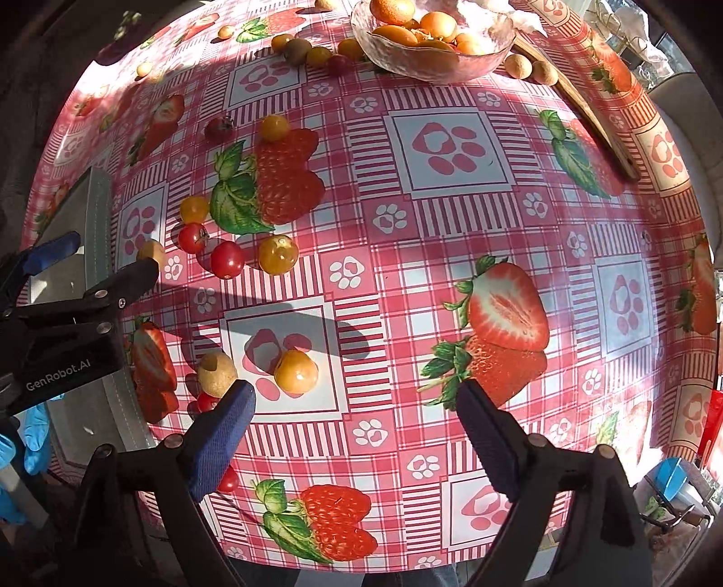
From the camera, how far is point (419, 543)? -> 5.7 inches
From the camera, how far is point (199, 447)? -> 2.6 inches
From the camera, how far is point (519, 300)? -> 5.8 inches
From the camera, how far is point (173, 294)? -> 6.9 inches
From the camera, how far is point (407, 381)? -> 6.0 inches
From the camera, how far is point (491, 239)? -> 5.9 inches
